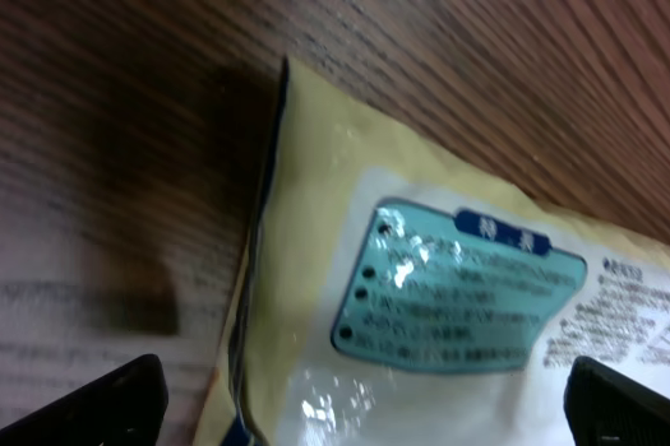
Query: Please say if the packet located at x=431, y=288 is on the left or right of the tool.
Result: right
